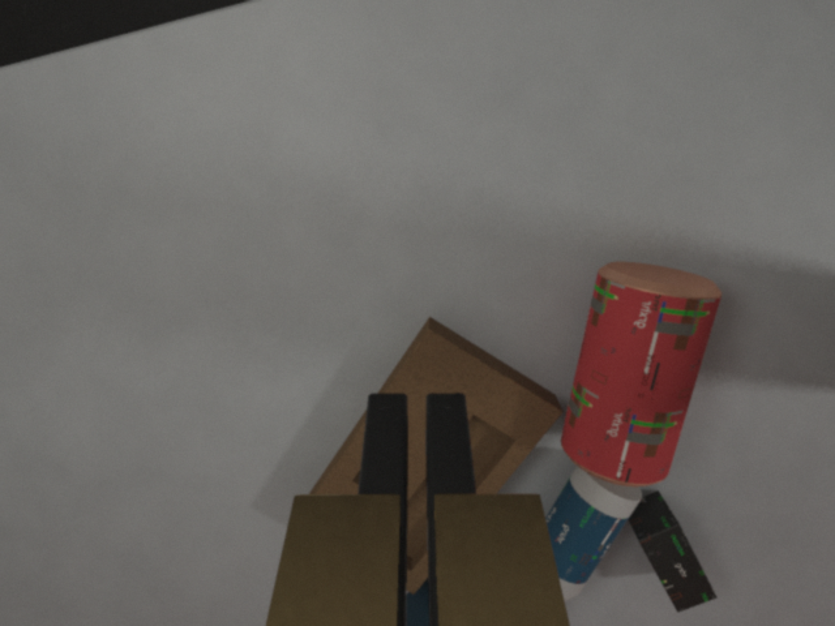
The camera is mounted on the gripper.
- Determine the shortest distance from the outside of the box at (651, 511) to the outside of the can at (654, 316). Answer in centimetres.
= 4.6
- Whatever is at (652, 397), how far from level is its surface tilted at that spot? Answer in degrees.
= 2
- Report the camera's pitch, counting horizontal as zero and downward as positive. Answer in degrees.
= 72
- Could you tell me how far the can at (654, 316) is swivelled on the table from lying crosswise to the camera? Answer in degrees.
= 84
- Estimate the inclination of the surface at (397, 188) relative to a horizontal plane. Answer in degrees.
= 0
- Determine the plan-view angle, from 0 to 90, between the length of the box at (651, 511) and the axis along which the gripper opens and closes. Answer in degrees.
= 60
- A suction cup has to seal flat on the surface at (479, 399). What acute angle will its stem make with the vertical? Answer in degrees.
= 0
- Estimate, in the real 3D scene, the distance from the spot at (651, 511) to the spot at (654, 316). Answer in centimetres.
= 16.8
